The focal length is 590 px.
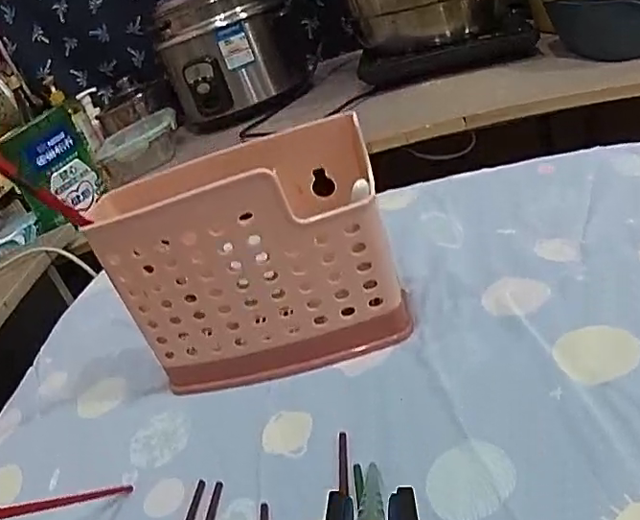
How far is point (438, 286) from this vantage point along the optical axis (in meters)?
0.432

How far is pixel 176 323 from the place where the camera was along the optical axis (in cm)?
39.8

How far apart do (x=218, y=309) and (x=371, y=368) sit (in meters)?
0.107

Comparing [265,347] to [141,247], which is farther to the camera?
[265,347]

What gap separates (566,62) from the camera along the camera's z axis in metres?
0.772

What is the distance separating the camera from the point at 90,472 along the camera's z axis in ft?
1.251

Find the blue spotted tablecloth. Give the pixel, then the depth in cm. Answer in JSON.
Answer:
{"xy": [561, 391], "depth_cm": 30.1}

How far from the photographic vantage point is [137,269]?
37.5 cm

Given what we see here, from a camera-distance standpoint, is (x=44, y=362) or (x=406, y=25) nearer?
(x=44, y=362)

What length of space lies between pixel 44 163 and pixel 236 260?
600 millimetres

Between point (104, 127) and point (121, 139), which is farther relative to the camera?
point (104, 127)

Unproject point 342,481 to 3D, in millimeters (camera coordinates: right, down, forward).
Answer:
(11, 117, 302)

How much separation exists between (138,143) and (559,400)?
0.839m

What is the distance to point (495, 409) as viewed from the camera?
0.308m

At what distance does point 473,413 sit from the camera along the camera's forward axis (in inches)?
12.30

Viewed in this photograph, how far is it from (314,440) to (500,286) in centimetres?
17.3

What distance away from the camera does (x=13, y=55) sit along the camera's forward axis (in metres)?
1.291

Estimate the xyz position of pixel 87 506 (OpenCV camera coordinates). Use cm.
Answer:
(-16.1, 15.8, 35.5)
